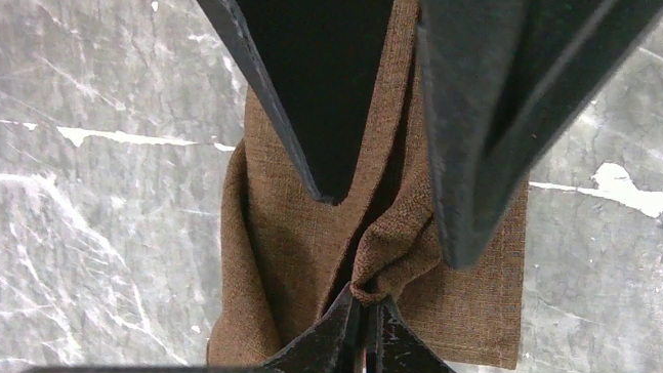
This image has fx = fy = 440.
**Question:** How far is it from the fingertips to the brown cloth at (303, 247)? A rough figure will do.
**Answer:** About 6 cm straight-line.

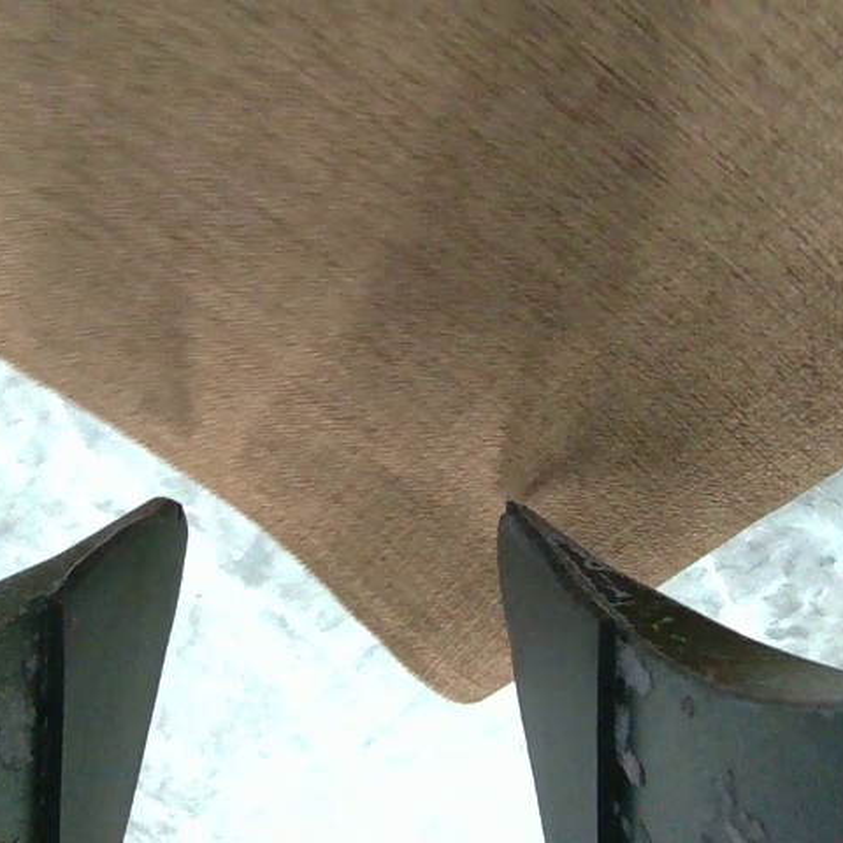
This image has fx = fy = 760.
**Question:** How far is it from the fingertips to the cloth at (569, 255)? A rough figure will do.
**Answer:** About 6 cm straight-line.

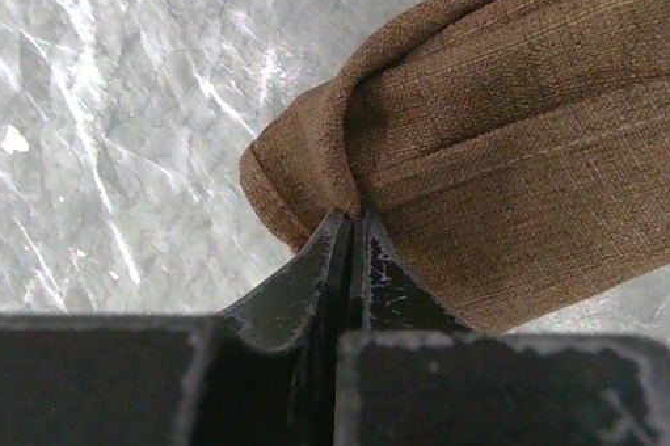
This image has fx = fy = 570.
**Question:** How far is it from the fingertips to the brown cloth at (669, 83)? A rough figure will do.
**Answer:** About 8 cm straight-line.

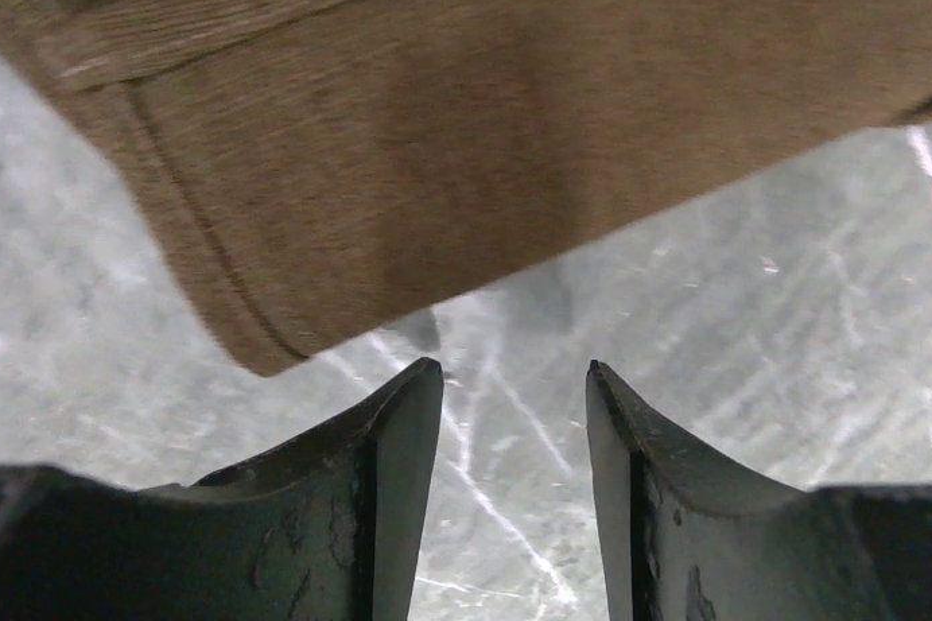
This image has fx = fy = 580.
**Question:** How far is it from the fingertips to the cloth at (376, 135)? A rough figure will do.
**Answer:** About 7 cm straight-line.

